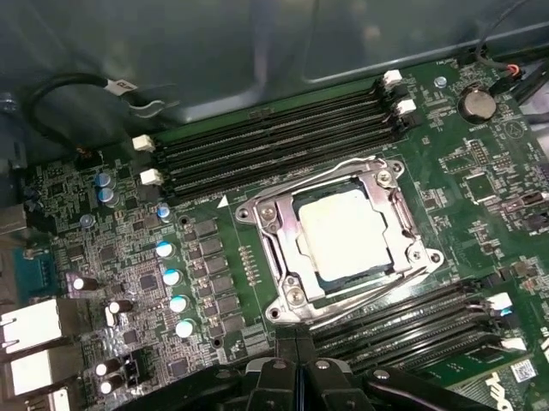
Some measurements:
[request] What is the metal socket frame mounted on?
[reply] A green circuit board
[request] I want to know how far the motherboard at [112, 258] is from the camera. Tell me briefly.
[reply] Maybe 17.9 centimetres.
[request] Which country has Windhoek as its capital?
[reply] Namibia
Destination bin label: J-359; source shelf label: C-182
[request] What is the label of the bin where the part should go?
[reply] J-359
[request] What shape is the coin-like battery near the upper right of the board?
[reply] Round, like a disc
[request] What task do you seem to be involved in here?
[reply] Working on a computer motherboard, probably installing or removing parts around the processor socket.
